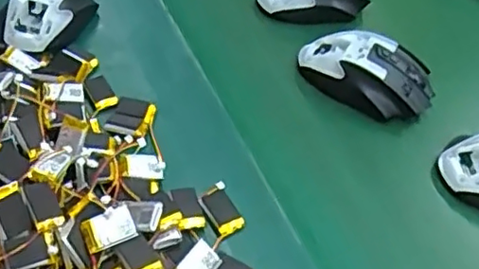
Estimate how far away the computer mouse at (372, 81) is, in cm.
53.7
